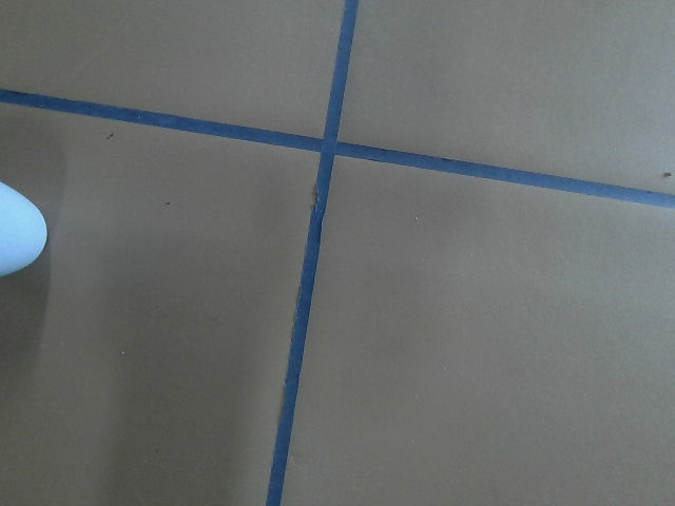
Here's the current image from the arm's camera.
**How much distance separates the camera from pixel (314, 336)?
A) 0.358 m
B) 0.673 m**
A)

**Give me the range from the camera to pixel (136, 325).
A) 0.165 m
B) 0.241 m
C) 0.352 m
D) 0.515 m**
C)

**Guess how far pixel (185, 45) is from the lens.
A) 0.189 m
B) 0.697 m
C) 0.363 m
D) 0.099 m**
C)

